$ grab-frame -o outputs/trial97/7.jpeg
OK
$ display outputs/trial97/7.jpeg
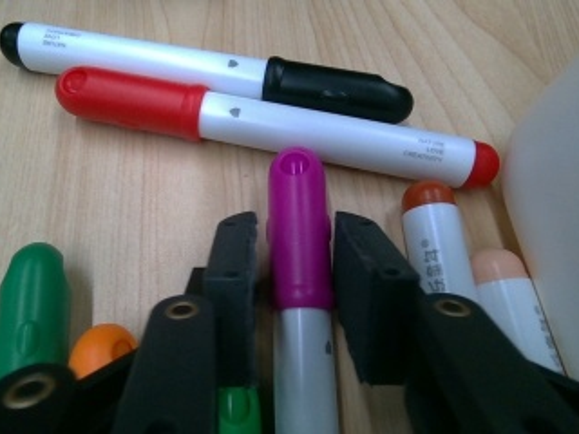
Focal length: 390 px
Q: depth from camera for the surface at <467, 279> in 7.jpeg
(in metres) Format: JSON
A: {"estimate_m": 0.103}
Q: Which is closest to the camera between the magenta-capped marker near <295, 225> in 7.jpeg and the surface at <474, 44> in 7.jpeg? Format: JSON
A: {"estimate": "magenta-capped marker near <295, 225> in 7.jpeg"}
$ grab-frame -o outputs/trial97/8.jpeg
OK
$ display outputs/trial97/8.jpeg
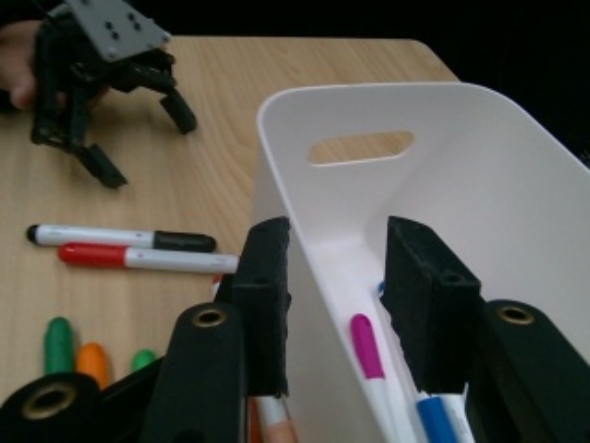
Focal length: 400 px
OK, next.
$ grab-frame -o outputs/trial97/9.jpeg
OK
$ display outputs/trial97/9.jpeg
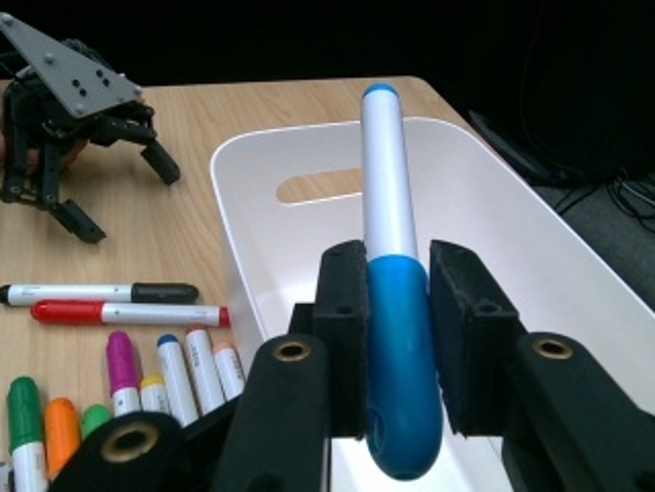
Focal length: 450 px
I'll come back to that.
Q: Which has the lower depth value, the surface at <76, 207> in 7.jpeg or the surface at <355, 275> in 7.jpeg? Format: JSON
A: {"estimate": "surface at <355, 275> in 7.jpeg"}
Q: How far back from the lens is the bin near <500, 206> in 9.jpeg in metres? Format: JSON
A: {"estimate_m": 0.288}
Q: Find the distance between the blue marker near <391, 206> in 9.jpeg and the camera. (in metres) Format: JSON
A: {"estimate_m": 0.128}
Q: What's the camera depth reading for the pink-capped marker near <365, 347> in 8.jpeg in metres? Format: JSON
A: {"estimate_m": 0.274}
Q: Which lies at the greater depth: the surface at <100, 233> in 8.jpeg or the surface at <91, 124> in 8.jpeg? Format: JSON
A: {"estimate": "surface at <91, 124> in 8.jpeg"}
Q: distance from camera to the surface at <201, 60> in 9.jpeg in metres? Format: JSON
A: {"estimate_m": 1.076}
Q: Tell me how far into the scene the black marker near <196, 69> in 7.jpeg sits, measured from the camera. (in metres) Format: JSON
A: {"estimate_m": 0.120}
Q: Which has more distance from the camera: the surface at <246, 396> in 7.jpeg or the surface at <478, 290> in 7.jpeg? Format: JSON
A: {"estimate": "surface at <478, 290> in 7.jpeg"}
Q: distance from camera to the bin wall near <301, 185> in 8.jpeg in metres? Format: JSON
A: {"estimate_m": 0.283}
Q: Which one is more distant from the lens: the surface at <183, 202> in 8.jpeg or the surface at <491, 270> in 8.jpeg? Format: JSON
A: {"estimate": "surface at <183, 202> in 8.jpeg"}
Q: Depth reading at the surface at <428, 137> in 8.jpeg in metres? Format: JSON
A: {"estimate_m": 0.290}
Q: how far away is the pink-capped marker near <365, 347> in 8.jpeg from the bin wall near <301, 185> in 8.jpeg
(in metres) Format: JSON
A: {"estimate_m": 0.121}
